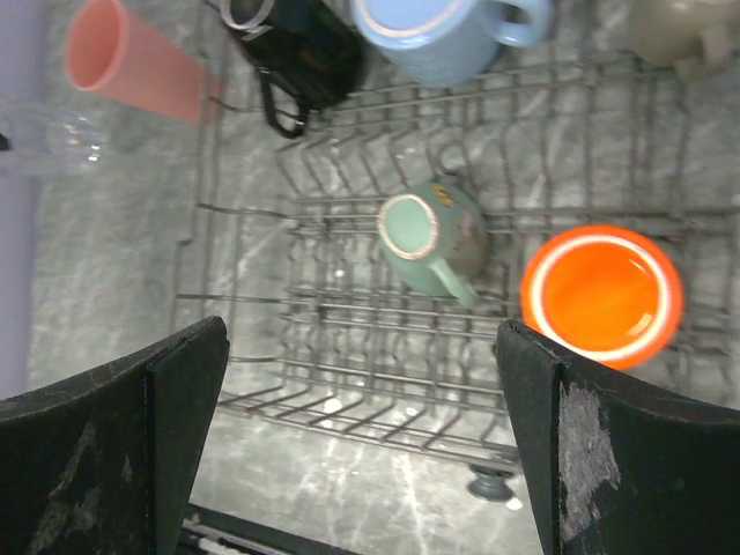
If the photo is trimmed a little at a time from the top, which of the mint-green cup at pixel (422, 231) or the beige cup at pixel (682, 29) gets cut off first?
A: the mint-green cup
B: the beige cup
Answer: B: the beige cup
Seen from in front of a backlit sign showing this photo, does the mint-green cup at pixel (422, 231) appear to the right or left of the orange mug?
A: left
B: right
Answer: A: left
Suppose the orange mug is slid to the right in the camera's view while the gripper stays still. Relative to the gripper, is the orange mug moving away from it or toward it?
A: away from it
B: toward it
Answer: A: away from it
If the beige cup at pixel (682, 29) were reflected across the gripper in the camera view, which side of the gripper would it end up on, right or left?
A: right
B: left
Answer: B: left
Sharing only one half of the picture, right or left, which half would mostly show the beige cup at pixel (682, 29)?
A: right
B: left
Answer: A: right
